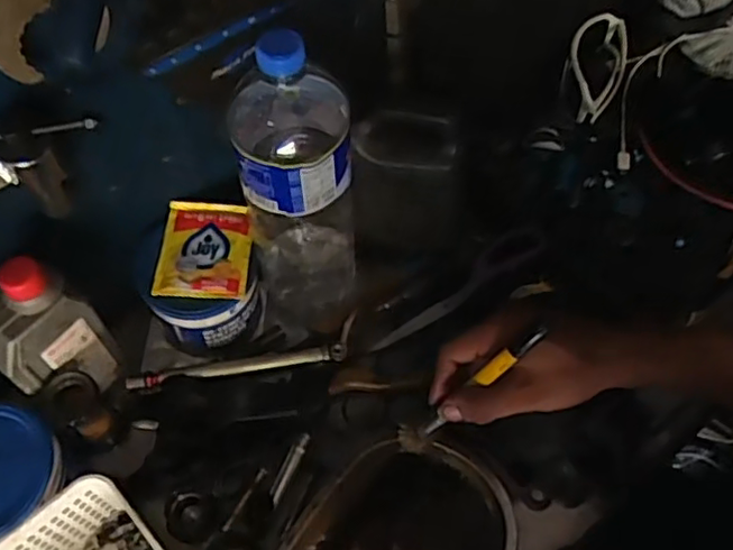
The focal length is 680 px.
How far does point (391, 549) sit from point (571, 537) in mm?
148

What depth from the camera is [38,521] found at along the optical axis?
1.638ft

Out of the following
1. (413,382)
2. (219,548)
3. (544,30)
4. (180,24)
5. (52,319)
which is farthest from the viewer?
(544,30)

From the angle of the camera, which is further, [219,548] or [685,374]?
[219,548]

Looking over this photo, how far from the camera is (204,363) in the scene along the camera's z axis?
2.055 feet

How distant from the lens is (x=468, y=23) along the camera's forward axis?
62.3 centimetres

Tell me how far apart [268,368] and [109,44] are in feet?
1.00

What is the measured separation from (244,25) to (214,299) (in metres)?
0.23

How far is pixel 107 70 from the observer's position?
47.2 centimetres

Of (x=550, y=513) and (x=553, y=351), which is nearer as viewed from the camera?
(x=553, y=351)

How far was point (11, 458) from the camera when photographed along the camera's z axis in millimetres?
505

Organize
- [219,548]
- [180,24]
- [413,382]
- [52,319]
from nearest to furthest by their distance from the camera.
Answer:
[180,24] → [52,319] → [219,548] → [413,382]

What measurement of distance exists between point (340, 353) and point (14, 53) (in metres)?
0.35

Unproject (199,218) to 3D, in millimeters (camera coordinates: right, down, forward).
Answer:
(-152, -52, 616)

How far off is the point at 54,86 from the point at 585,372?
16.06 inches

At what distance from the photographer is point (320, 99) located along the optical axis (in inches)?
20.34

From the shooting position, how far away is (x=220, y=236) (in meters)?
0.60

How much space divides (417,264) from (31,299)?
0.35 meters

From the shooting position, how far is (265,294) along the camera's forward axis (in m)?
0.66

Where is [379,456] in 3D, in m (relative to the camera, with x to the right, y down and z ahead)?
(0.011, 0.153, 0.577)

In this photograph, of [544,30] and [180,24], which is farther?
[544,30]

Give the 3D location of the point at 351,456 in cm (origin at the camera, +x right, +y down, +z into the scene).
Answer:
(-1.3, 15.8, 59.5)

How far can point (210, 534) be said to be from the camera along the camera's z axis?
0.56m
